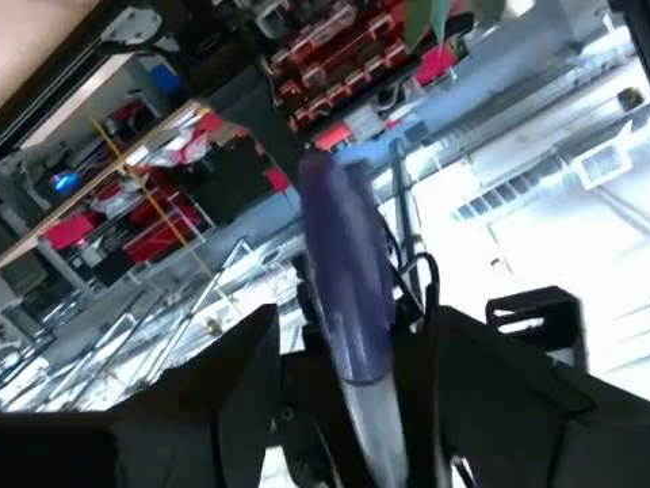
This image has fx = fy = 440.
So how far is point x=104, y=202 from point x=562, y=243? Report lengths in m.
~3.32 m

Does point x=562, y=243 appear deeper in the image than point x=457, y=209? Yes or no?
No

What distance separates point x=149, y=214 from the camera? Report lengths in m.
Roughly 4.73 m.

